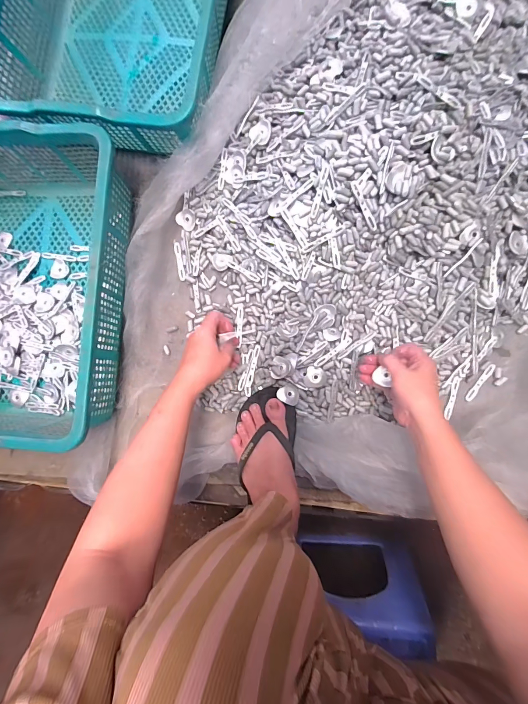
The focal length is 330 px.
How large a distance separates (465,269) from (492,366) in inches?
6.41

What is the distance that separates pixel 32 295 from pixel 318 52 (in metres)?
0.61

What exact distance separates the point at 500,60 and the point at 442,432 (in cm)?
53.2

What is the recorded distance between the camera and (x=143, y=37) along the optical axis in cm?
60.7

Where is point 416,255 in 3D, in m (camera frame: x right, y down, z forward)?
(0.220, -0.139, 0.481)

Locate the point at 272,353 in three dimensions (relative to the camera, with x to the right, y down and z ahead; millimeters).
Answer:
(13, 3, 536)

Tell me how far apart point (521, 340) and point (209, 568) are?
0.55 metres

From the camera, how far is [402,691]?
1.133 ft

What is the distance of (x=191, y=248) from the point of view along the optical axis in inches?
22.90

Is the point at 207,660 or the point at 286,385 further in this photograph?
the point at 286,385

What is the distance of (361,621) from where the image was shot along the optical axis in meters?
0.47

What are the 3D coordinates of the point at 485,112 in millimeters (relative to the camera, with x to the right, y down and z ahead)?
(301, -325, 453)

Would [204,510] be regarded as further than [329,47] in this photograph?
Yes

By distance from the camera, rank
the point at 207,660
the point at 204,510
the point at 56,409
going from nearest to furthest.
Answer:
1. the point at 207,660
2. the point at 56,409
3. the point at 204,510

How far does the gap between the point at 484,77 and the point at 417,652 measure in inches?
30.85

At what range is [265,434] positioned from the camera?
0.50 m

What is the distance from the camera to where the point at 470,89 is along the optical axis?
1.505 ft

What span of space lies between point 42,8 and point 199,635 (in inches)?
37.17

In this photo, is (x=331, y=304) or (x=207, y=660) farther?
(x=331, y=304)

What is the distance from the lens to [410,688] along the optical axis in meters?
0.35

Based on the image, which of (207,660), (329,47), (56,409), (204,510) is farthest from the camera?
(204,510)

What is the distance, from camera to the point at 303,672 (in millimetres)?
194

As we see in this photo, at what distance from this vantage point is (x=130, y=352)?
0.57m
